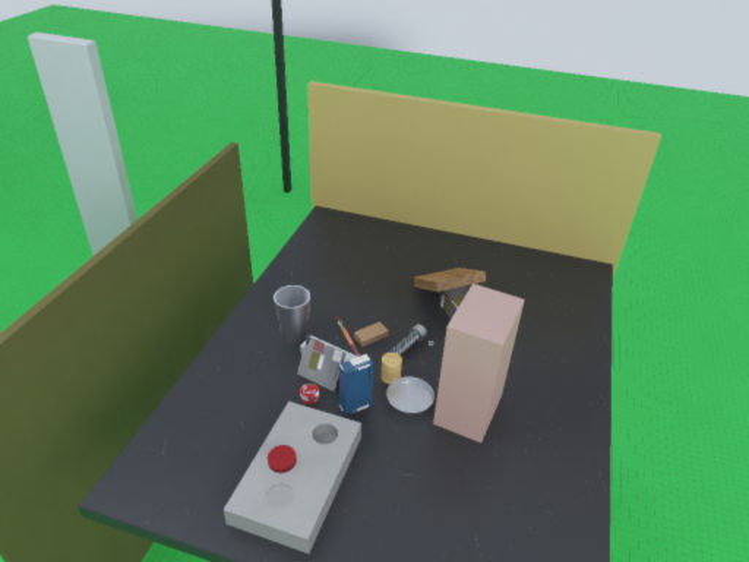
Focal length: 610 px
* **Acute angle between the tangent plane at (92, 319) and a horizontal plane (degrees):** 90
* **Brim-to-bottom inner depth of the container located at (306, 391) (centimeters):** 1.6
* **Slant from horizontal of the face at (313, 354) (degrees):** 61
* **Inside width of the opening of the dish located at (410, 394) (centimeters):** 8.1
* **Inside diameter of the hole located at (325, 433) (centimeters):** 4.2
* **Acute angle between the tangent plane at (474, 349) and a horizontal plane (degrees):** 90
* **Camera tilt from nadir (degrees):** 53
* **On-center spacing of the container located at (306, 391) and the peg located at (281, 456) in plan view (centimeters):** 16.5
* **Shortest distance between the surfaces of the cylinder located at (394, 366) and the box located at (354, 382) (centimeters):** 5.1
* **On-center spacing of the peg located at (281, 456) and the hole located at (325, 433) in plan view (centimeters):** 8.2
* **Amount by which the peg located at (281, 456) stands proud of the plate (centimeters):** 1.1
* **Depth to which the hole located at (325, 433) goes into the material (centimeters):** 2.4
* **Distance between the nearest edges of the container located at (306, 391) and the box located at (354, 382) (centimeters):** 4.0
